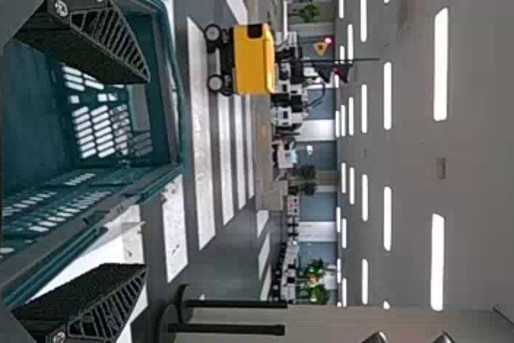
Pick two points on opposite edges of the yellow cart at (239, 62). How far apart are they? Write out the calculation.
Physical span ≈ 70.9 cm
Edge pixels: (238, 25), (241, 94)
Apparent span = √((241 - 238)² + (94 - 25)²) = 69 px
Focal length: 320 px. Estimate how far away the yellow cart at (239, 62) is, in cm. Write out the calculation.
Distance from the camera = focal length · physical span / apparent span = 320 · 70.9 / 69 = 328.8 cm
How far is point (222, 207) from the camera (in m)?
3.984
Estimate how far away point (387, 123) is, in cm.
604.0
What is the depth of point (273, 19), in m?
8.540
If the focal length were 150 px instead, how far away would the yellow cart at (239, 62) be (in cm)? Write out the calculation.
Distance from the camera = focal length · physical span / apparent span = 150 · 70.9 / 69 = 154.1 cm
